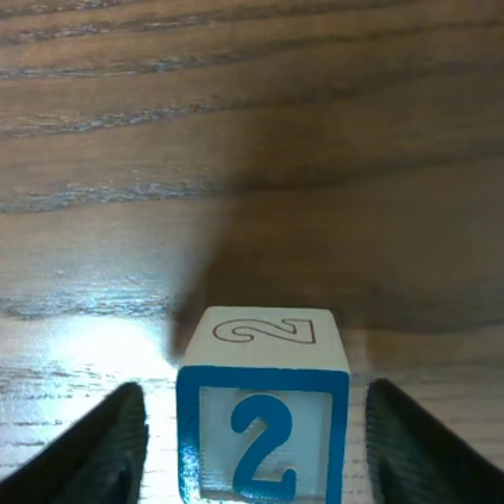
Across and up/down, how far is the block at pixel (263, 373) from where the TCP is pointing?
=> 0.003 m to the right and 0.021 m up
